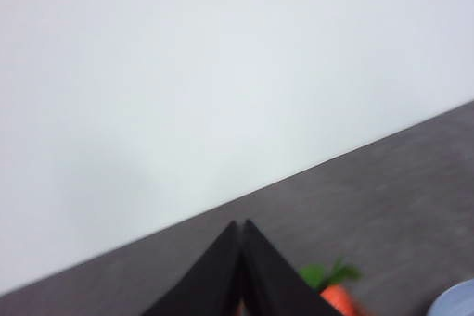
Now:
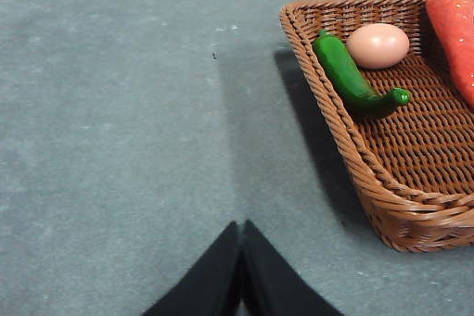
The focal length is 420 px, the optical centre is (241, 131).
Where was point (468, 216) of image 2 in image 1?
out of view
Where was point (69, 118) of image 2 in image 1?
out of view
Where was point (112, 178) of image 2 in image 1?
out of view
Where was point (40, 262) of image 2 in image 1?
out of view
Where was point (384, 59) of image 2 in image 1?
out of view
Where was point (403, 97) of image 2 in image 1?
out of view
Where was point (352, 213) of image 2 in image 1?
out of view
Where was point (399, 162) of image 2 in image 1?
out of view
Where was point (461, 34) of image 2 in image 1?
out of view
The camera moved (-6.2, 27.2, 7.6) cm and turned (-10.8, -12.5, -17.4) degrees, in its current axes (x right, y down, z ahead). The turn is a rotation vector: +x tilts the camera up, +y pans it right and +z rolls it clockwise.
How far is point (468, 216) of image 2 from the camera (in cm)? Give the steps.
In image 1: out of view, so can't triangulate
Depth ≈ 19.7 cm
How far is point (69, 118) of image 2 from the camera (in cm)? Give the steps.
In image 1: out of view, so can't triangulate
Depth ≈ 37.3 cm
